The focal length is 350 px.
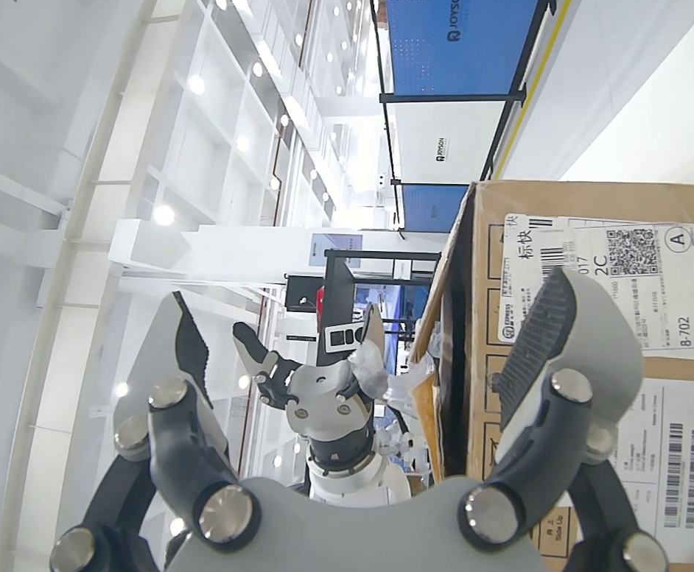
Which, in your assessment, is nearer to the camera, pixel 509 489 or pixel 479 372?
pixel 509 489

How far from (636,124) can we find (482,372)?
0.29 metres

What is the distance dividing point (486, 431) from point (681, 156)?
25.0cm

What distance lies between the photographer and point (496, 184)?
7.74 inches

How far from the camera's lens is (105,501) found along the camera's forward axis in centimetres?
7.6

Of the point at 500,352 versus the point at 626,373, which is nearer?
the point at 626,373

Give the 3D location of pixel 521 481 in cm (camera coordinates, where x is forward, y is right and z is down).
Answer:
(6.2, 3.0, 3.4)

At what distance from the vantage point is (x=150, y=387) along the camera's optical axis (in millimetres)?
89

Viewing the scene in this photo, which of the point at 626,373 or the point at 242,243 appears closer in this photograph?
the point at 626,373

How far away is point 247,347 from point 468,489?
28.1 cm

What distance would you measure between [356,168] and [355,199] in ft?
2.00

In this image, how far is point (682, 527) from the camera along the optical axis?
17.1 centimetres

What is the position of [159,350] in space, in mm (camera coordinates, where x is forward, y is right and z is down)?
(96, -48, 17)

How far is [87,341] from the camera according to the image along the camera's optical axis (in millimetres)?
3420

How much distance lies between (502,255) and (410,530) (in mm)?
163

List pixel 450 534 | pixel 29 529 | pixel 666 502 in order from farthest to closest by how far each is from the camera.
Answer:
pixel 29 529 > pixel 666 502 > pixel 450 534

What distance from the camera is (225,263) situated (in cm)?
427.1

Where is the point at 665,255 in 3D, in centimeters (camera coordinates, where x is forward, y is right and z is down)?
(17.6, 17.3, -1.5)

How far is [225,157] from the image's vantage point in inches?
205.92

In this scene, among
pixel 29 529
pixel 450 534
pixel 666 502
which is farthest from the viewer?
pixel 29 529

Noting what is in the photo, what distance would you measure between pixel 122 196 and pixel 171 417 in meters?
4.24

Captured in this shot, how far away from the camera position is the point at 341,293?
113.0cm

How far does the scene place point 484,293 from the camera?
0.648 feet
